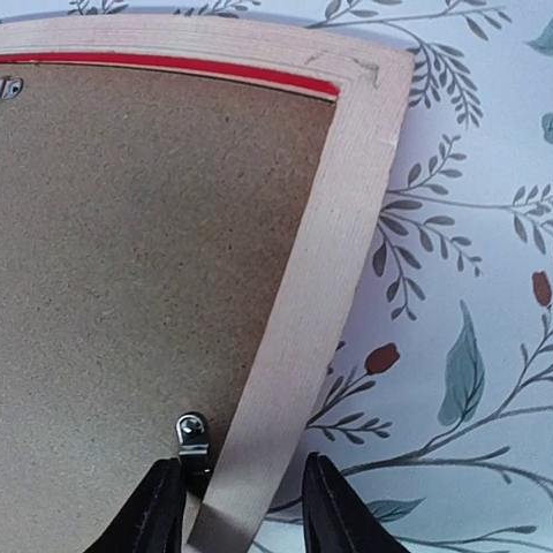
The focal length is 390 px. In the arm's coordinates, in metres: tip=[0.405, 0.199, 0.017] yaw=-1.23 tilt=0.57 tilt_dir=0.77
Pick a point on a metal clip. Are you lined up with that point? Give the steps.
Metal clip: at (191, 426)
Where the gripper would land: (241, 475)
Offset right in the picture ≈ -0.014 m
Offset up in the picture ≈ 0.012 m
Picture right, in the arm's axes = (cos(yaw), sin(yaw)) = (cos(-1.23), sin(-1.23)) = (0.334, -0.942)
Picture up, in the arm's axes = (-sin(yaw), cos(yaw)) = (0.942, 0.334)
Move = offset right * picture right + offset up * picture up = -0.014 * (0.334, -0.942) + 0.012 * (0.942, 0.334) = (0.007, 0.017) m
Goal = tip + move = (0.405, 0.199) + (0.007, 0.017) = (0.412, 0.216) m
Distance to move = sqrt(0.007^2 + 0.017^2) = 0.018 m
Lined up (within 0.02 m)? 0.018 < 0.02, so yes
